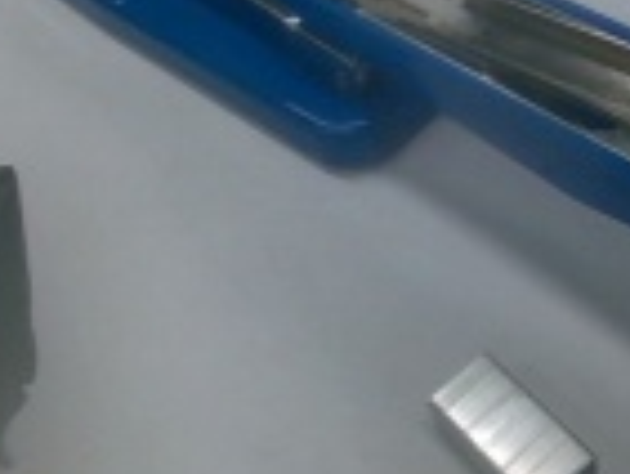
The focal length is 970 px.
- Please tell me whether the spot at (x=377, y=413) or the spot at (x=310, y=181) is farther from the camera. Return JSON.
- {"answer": "spot at (x=310, y=181)"}
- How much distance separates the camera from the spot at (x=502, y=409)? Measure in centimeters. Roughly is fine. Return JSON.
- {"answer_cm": 15}
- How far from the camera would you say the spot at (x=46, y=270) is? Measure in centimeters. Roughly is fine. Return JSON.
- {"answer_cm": 20}
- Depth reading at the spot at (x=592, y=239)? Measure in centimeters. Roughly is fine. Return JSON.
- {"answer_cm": 17}
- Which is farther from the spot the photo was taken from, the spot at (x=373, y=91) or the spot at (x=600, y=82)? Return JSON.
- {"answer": "spot at (x=373, y=91)"}
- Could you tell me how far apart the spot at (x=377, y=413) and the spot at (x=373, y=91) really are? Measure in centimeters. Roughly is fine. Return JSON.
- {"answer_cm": 6}
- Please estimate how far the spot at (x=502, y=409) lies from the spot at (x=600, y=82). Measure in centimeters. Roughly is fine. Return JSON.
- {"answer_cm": 5}
